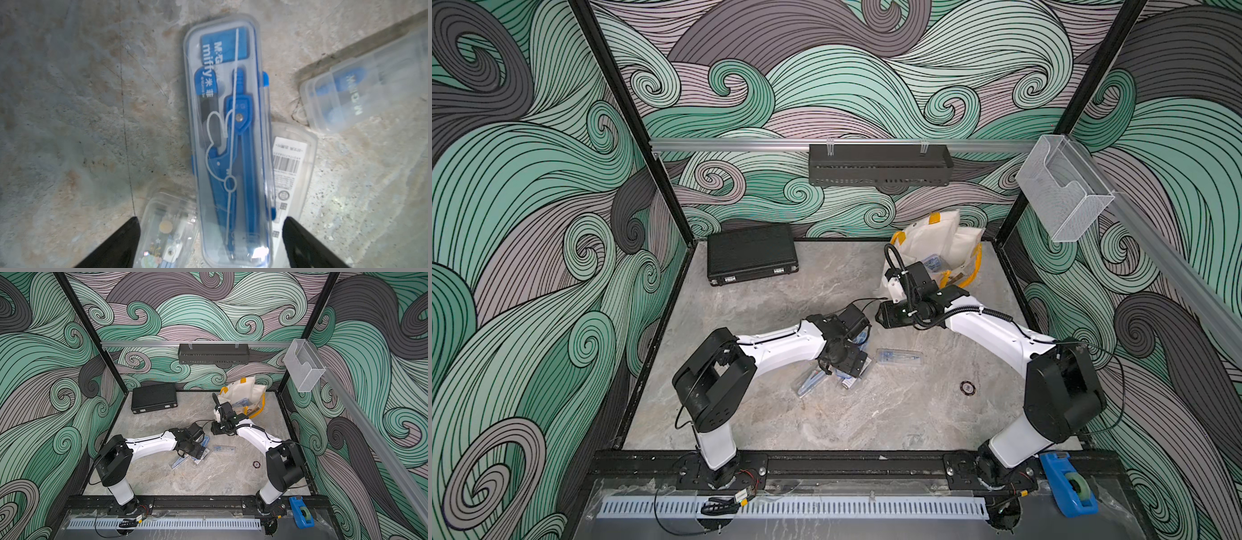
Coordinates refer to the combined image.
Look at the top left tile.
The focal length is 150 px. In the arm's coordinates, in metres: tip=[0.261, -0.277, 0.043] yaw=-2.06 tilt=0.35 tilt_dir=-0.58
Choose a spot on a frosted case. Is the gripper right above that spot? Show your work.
Frosted case: at (361, 93)
Going straight down, the gripper lands at: (211, 212)
Gap right in the image ≈ 0.106 m
Gap up in the image ≈ 0.077 m
Image right, in the arm's axes = (cos(yaw), sin(yaw)) = (cos(-2.06), sin(-2.06)) = (-0.470, -0.883)
Image up, in the arm's axes = (-sin(yaw), cos(yaw)) = (0.883, -0.470)
Move = gap right × image right + gap up × image up = 0.106 × (-0.470, -0.883) + 0.077 × (0.883, -0.470) = (0.018, -0.130) m
Goal = tip + move = (0.261, -0.277) + (0.018, -0.130) = (0.279, -0.407) m
Length of the move = √(0.018² + (-0.130)²) = 0.131 m
Lined up (within 0.02 m)? 0.131 ≥ 0.02, so no
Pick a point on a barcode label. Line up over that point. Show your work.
Barcode label: at (289, 167)
Going straight down, the gripper lands at: (211, 212)
Gap right in the image ≈ 0.057 m
Gap up in the image ≈ 0.027 m
Image right, in the arm's axes = (cos(yaw), sin(yaw)) = (cos(-2.06), sin(-2.06)) = (-0.470, -0.883)
Image up, in the arm's axes = (-sin(yaw), cos(yaw)) = (0.883, -0.470)
Move = gap right × image right + gap up × image up = 0.057 × (-0.470, -0.883) + 0.027 × (0.883, -0.470) = (-0.003, -0.063) m
Goal = tip + move = (0.261, -0.277) + (-0.003, -0.063) = (0.258, -0.340) m
Length of the move = √((-0.003)² + (-0.063)²) = 0.063 m
Lined up to begin with (within 0.02 m)? 0.063 ≥ 0.02, so no
